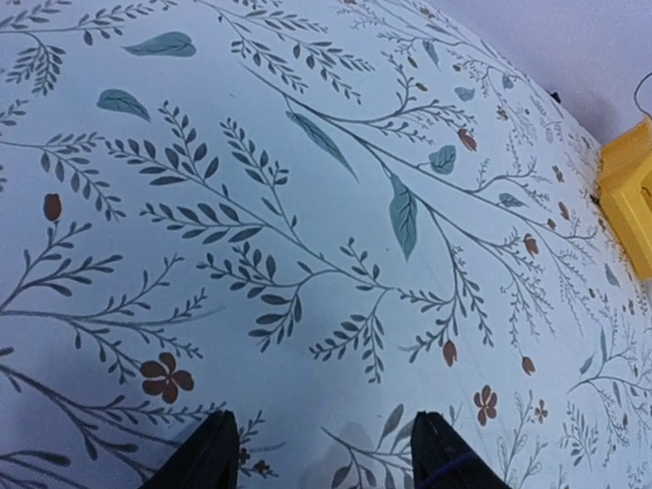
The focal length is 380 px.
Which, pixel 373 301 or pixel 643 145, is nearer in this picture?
pixel 373 301

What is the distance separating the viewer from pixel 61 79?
0.364 feet

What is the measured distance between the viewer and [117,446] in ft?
0.269

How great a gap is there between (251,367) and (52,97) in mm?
122

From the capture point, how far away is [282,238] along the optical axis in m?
0.130

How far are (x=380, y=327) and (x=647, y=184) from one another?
438mm

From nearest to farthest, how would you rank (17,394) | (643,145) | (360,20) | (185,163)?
(17,394)
(185,163)
(360,20)
(643,145)

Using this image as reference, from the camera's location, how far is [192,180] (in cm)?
12.3

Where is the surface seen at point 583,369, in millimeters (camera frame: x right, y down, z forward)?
(160, 78, 187)

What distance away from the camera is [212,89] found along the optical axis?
0.140 m

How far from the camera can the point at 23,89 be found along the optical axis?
10.2 centimetres

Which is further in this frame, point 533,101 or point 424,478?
point 533,101

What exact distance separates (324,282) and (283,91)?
88mm

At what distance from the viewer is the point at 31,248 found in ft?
0.293

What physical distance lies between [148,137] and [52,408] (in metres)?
0.095

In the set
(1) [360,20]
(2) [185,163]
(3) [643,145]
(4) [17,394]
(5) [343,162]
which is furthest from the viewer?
(3) [643,145]

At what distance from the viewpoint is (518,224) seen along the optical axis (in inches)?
8.00

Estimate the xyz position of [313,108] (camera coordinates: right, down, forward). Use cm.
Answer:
(-0.6, -6.1, 16.2)

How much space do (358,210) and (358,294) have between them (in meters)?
0.035

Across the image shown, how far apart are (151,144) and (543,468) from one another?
0.750ft

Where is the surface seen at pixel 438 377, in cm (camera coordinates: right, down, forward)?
(4.4, 5.2, 13.7)

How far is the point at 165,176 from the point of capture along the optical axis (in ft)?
0.388

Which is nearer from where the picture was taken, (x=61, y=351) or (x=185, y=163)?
(x=61, y=351)
